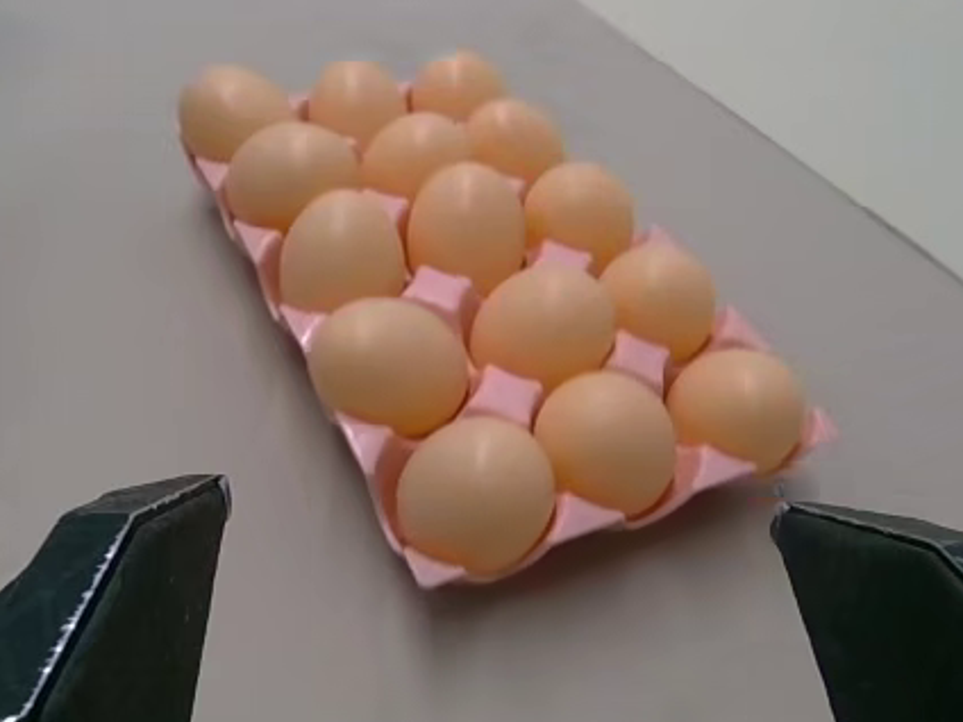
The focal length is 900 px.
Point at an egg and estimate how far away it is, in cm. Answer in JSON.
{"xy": [473, 489], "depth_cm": 22.0}
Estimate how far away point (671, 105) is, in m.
0.455
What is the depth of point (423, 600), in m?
0.245
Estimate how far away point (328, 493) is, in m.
0.270
